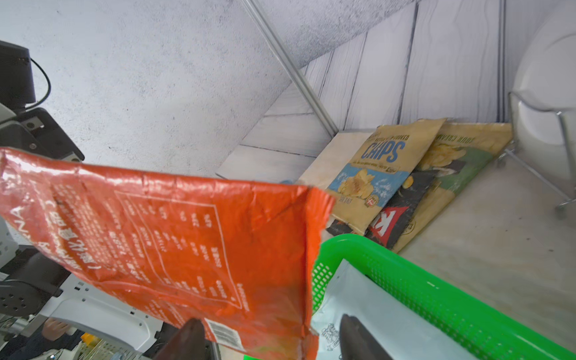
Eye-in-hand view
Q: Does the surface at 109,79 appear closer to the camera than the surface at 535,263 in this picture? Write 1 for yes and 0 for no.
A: 0
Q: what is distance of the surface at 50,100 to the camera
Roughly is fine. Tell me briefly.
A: Estimated at 51 cm.
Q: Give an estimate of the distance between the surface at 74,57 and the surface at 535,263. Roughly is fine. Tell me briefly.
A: Roughly 92 cm in a straight line.
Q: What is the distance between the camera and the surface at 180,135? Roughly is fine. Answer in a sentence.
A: The surface at 180,135 sits about 68 cm away.
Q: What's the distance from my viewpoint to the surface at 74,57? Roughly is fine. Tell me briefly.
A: Approximately 52 cm.
